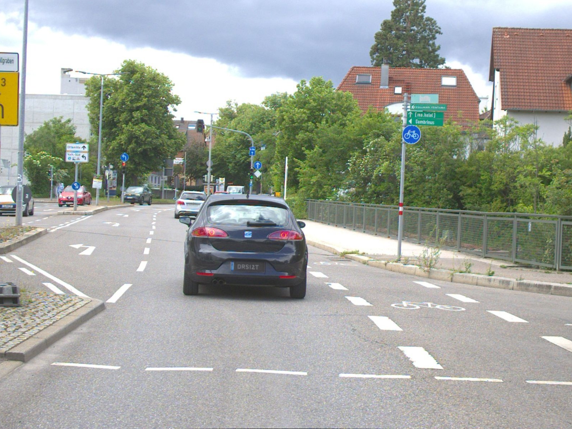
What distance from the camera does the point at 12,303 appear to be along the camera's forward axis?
44.5 feet

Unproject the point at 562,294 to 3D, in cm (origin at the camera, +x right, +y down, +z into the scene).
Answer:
(449, 129, 1996)

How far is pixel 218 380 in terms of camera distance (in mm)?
9681

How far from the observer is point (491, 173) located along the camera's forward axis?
195 feet

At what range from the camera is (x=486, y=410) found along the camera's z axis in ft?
28.9

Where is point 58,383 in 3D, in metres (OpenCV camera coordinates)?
(-1.71, 1.27, 9.21)

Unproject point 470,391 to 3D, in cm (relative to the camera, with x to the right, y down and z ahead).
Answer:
(145, 138, 962)

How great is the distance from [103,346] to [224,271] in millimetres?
4725

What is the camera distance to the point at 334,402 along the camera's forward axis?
29.5 ft

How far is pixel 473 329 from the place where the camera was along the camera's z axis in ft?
46.7

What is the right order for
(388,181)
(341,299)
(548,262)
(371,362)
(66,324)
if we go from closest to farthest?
(371,362) → (66,324) → (341,299) → (548,262) → (388,181)

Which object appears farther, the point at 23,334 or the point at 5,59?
the point at 5,59

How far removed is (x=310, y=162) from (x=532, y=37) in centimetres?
1630

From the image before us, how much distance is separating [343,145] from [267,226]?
157 ft

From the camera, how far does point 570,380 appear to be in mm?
10469

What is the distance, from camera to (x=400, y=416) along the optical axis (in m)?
8.42

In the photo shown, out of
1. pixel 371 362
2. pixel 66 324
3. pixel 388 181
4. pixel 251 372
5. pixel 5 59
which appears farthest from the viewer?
pixel 388 181

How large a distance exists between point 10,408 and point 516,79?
6267 centimetres

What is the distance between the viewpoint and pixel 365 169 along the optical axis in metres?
62.3

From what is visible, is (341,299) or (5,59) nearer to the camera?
(5,59)

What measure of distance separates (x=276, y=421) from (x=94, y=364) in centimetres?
270

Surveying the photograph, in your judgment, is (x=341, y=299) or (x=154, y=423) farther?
(x=341, y=299)

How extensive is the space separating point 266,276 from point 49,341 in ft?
17.4
